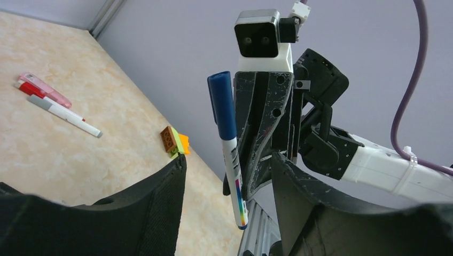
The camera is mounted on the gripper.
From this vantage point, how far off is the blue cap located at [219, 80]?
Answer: 0.118 meters
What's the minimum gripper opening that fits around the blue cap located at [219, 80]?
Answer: 0.011 meters
